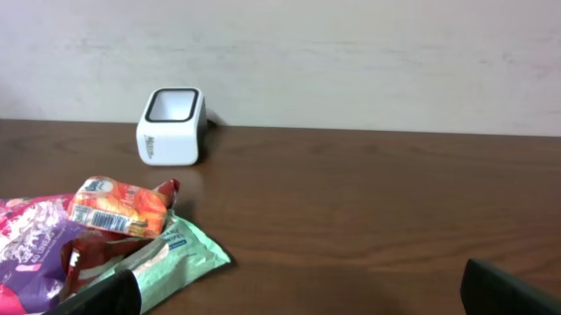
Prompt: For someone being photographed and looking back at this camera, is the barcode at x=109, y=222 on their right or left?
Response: Right

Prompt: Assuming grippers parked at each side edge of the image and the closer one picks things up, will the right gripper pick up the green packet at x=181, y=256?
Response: No

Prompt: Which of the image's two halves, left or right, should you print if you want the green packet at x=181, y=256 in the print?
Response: Left

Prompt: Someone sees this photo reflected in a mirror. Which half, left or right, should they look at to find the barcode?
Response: Right

